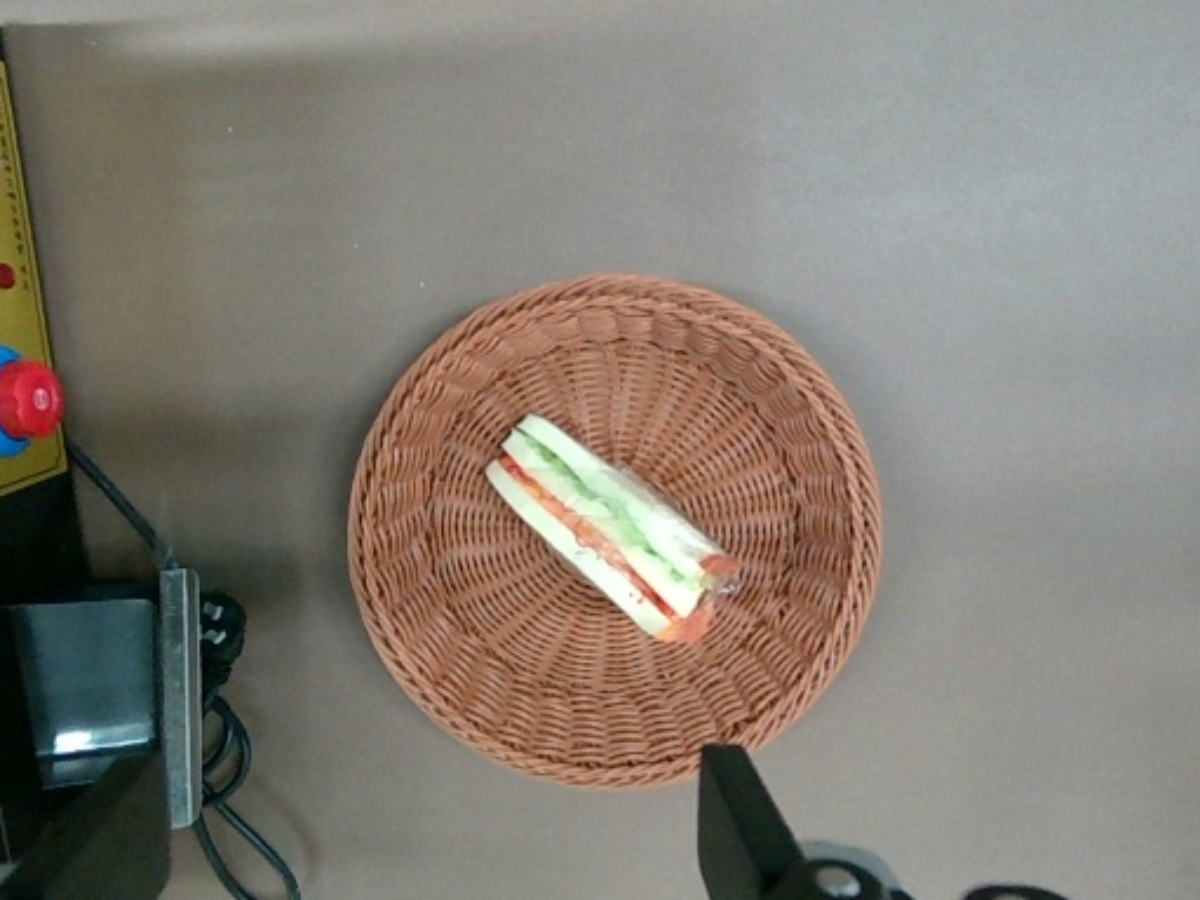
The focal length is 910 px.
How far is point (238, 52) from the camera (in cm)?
50.8
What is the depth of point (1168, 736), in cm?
57.7
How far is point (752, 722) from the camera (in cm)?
52.3
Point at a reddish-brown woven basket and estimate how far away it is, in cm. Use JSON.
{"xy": [679, 384], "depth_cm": 52.3}
